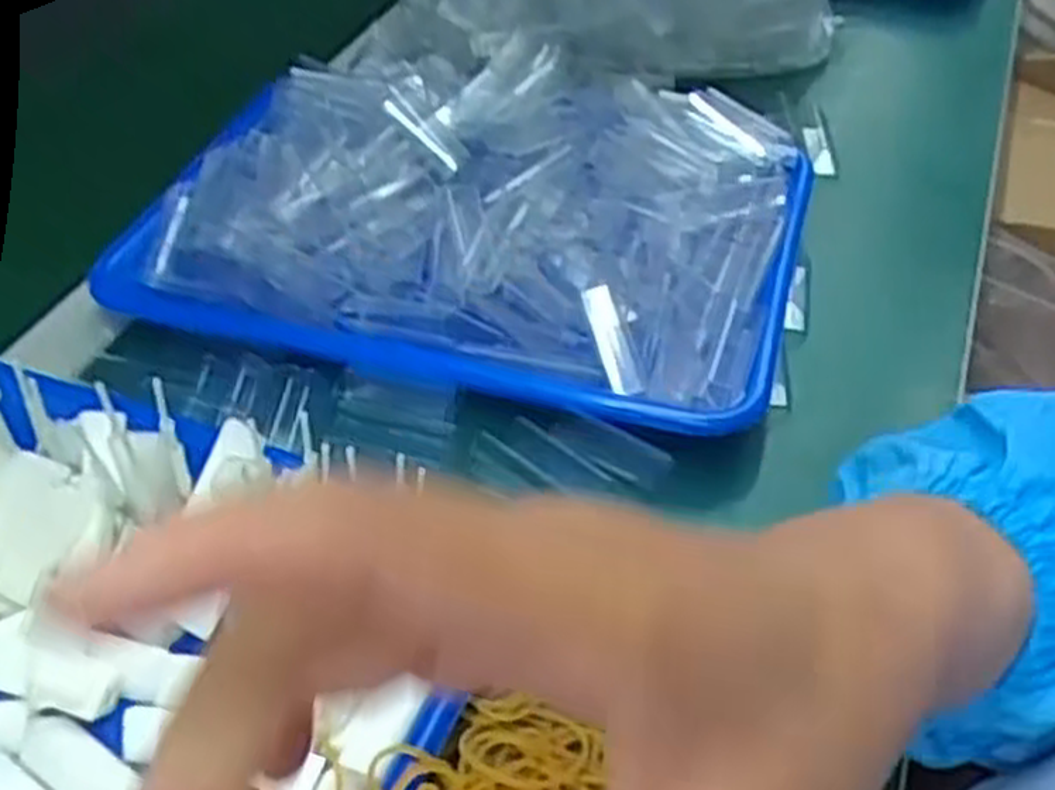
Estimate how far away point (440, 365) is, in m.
0.577
